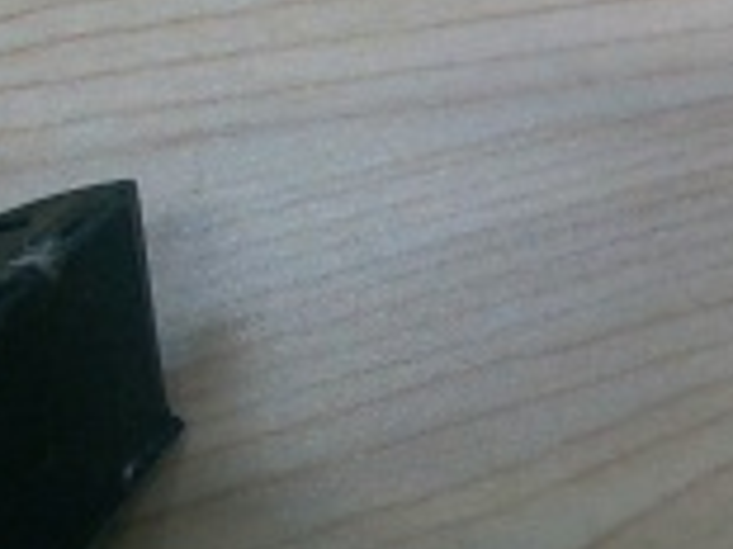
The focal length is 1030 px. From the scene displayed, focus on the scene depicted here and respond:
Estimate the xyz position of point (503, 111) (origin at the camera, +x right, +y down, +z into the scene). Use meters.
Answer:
(0.015, -0.018, 0.113)

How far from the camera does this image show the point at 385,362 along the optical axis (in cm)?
10.8

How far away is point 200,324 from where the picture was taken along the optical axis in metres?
0.113

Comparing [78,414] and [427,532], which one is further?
[427,532]

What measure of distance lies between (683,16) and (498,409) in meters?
0.050

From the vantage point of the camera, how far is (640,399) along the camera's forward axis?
0.102 meters

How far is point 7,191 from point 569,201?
0.201 ft

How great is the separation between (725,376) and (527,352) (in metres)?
0.021

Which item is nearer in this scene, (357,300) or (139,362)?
(139,362)

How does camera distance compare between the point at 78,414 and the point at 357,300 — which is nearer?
the point at 78,414

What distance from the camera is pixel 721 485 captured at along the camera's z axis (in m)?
0.099

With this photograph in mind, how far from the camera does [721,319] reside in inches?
4.06

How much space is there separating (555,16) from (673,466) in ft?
0.171

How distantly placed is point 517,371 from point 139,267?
39 mm

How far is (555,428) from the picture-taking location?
10.3 cm

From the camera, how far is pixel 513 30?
0.381 feet

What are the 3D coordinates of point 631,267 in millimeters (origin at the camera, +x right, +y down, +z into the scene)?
(28, -1, 106)

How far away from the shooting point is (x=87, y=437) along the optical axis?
3.28 inches

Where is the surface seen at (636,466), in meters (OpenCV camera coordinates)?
(0.027, 0.019, 0.101)

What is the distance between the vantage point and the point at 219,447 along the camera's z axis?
10.9 cm
